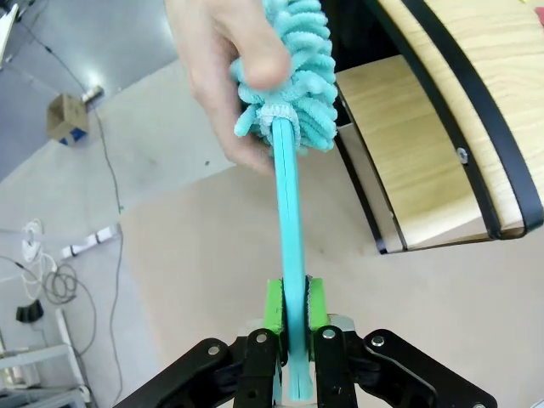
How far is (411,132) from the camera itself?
0.288 meters

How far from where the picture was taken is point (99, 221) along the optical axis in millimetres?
1525

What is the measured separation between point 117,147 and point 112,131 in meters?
0.128

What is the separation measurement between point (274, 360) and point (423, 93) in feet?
1.013

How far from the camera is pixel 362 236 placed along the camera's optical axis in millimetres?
438

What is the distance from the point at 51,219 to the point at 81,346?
31.93 inches

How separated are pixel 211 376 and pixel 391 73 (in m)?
0.329

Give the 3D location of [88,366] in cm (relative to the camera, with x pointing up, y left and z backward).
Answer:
(-91.0, 108.1, -138.5)

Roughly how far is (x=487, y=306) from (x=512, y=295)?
54 millimetres

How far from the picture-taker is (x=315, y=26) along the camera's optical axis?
13.9cm

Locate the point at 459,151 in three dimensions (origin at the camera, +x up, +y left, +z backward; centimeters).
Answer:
(2.5, -8.0, -11.6)

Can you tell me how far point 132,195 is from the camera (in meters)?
1.528

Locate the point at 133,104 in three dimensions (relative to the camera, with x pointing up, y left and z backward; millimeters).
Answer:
(623, 844, -1630)

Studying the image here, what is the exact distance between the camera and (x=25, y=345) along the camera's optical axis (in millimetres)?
1496

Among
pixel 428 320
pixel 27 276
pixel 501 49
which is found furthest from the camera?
pixel 27 276

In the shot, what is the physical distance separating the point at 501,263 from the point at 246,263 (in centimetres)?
40.5

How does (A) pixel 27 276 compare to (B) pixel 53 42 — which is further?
(B) pixel 53 42

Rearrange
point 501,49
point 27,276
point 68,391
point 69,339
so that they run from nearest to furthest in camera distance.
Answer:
point 501,49 → point 68,391 → point 69,339 → point 27,276

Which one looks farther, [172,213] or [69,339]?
[69,339]

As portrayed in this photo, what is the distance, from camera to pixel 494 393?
1.168 ft

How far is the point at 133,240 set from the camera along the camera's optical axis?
19.69 inches

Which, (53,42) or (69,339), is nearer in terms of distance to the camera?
(69,339)

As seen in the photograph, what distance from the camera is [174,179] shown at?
1505 millimetres
